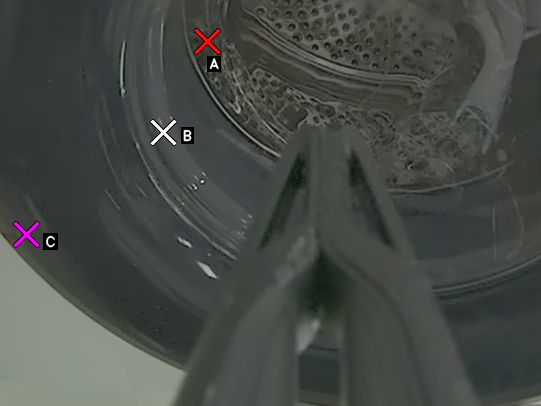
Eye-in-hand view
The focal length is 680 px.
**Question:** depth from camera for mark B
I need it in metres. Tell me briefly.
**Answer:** 0.426 metres from the camera.

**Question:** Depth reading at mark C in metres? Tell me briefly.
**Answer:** Roughly 0.425 metres from the viewpoint.

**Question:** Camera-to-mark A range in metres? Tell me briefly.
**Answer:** That's 0.399 metres.

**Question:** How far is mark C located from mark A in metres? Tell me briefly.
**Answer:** I get 0.162 metres.

